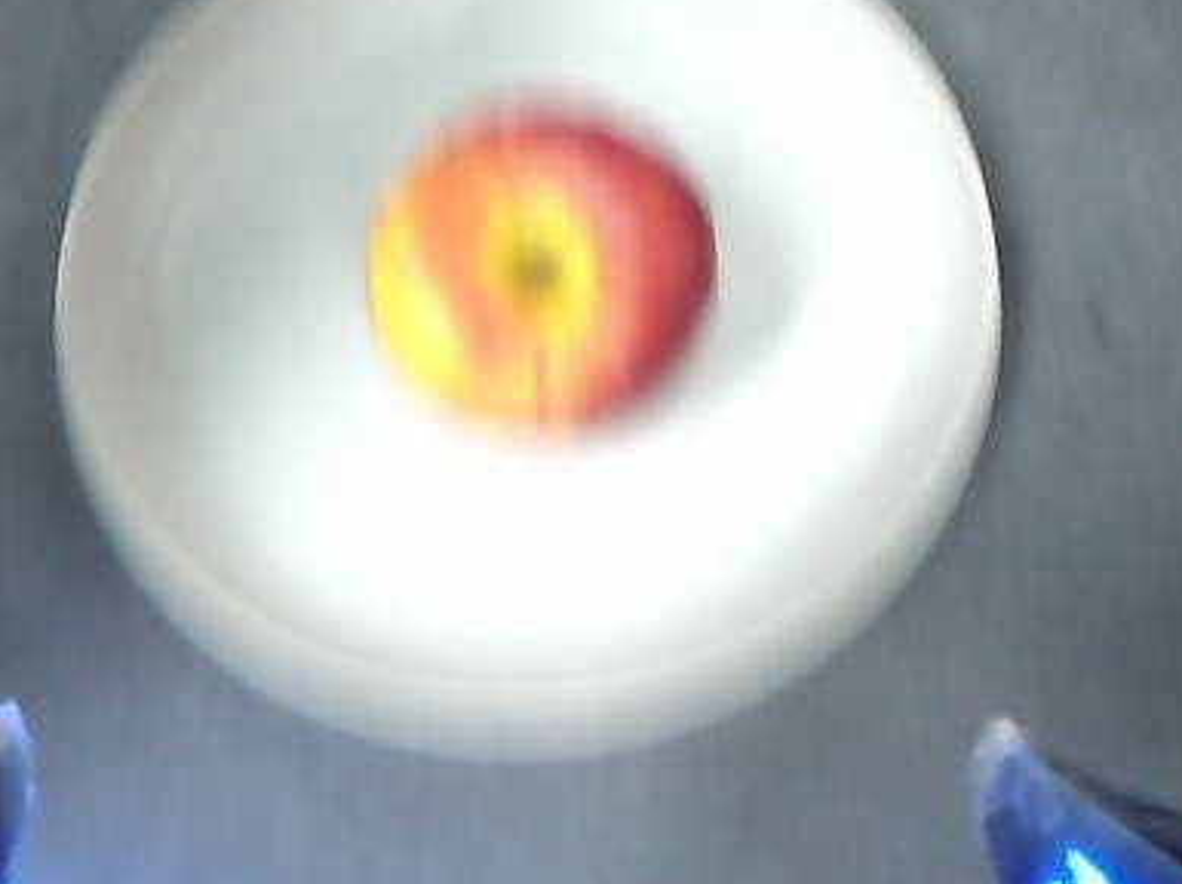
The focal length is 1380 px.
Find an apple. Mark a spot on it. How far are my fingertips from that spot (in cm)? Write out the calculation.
Where the fingertips would meet: pixel (511, 759), depth ~ 13.4 cm
Apple: pixel (538, 253), depth ~ 25.5 cm
Forward = object depth - fingertip depth = 25.5 - 13.4 = 12.1 cm
Right of the fingertips ~ 0.5 cm
Down from the fingertips ~ -7.0 cm
Distance = sqrt(forward**2 + right**2 + down**2) = sqrt(12.1**2 + 0.5**2 + (-7.0)**2) = 14.0 cm
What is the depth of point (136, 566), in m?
0.317
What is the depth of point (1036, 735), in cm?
29.5
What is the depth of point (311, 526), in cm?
31.0
